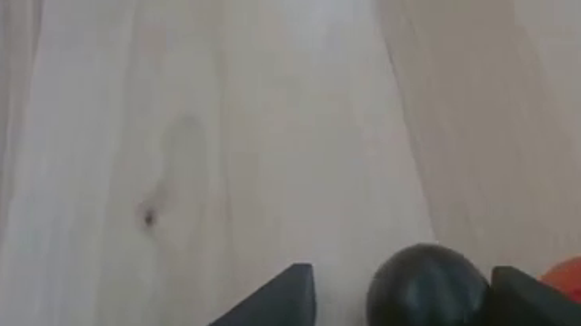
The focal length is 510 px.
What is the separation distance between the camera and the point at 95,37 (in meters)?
0.150

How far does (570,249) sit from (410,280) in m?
0.050

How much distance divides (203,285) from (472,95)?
89mm

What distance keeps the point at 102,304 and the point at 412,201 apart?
0.239 ft

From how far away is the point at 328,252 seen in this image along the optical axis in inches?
4.58

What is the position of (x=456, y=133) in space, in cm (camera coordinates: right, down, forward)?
(4.5, -0.8, 13.6)

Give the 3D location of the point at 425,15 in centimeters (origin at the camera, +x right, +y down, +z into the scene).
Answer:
(4.2, -4.6, 16.0)

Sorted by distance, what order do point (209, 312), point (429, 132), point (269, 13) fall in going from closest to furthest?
point (209, 312), point (429, 132), point (269, 13)

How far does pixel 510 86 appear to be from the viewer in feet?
0.477

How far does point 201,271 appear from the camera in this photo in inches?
4.48

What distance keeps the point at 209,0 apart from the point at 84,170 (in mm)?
64

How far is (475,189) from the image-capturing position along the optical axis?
126mm

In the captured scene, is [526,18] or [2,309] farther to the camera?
[526,18]

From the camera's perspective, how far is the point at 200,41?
150 millimetres

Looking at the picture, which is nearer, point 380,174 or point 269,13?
point 380,174

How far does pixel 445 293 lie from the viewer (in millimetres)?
95

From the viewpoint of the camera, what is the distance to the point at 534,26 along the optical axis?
0.160 m

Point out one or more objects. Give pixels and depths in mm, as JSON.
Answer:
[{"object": "dark round berry", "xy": [428, 309], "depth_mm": 94}]
